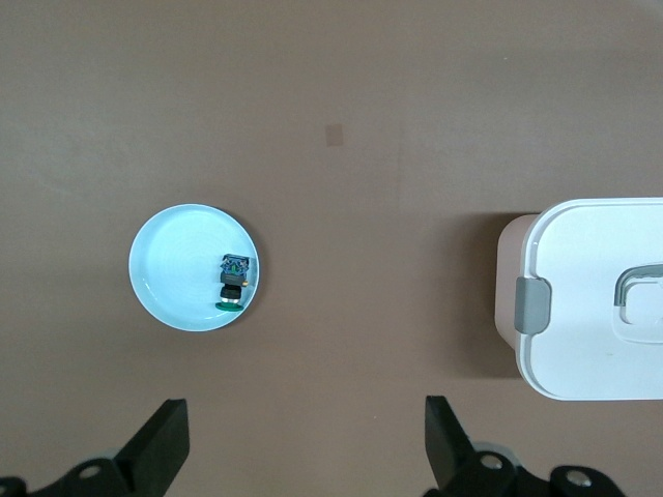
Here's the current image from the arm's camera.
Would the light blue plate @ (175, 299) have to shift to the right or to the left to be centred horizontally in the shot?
right
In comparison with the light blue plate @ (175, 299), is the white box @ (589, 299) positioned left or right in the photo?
right
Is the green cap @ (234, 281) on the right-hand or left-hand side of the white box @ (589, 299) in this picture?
left
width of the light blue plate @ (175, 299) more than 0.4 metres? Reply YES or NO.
NO
